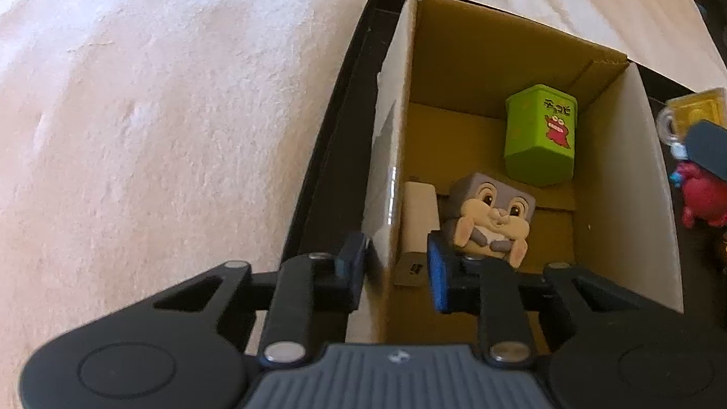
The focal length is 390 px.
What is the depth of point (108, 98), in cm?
23.3
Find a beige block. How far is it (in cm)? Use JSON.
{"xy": [420, 216], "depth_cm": 18.9}
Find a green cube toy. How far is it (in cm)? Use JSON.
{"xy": [541, 134], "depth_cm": 21.6}
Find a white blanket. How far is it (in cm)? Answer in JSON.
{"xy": [170, 61], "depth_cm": 25.8}
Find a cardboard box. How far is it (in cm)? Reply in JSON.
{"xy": [655, 176], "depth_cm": 17.2}
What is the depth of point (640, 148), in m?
0.187
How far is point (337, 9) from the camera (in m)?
0.311
